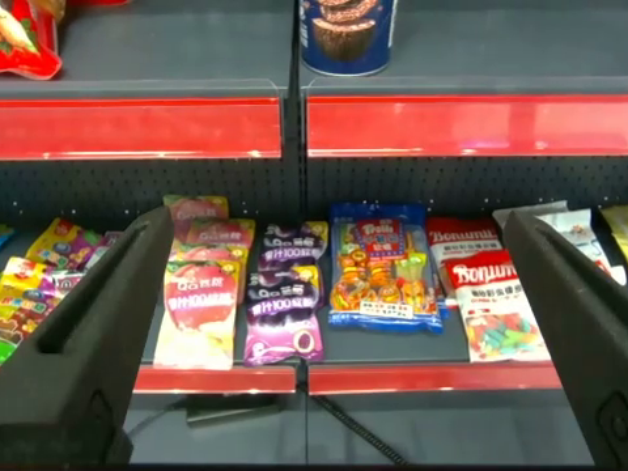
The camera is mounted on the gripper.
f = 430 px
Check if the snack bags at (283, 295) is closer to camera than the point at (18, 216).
Yes
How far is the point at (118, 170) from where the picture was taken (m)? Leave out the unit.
0.706
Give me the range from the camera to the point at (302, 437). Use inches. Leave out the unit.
34.9
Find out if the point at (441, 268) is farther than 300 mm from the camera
Yes
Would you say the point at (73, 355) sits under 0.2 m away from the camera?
Yes
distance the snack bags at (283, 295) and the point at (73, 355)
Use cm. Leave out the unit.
57.5
